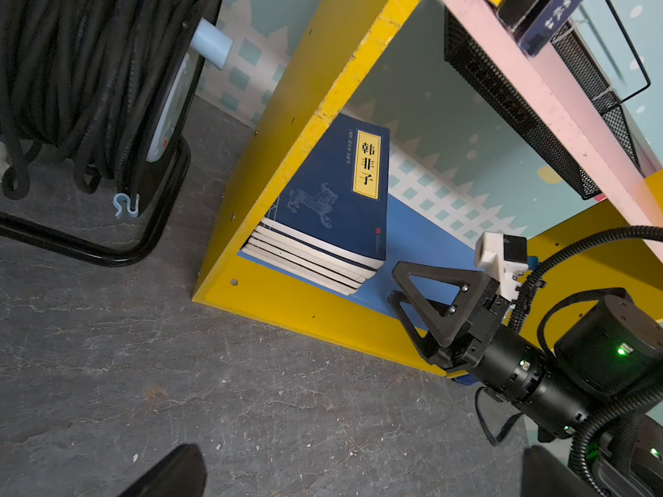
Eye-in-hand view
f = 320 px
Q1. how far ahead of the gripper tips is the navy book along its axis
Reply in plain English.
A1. The gripper's remaining advance to be level with the navy book is 26.9cm.

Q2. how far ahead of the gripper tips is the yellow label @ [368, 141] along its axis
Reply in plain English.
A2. The gripper's remaining advance to be level with the yellow label @ [368, 141] is 36.5cm.

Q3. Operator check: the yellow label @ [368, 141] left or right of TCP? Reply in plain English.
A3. To grasp the yellow label @ [368, 141], the jaws have to slide right.

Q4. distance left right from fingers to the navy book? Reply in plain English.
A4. The arm's lateral step to align the jaws with the navy book is 2.9cm left.

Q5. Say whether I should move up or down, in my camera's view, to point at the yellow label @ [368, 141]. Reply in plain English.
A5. To be aimed dead at the yellow label @ [368, 141], I should move in my camera view up.

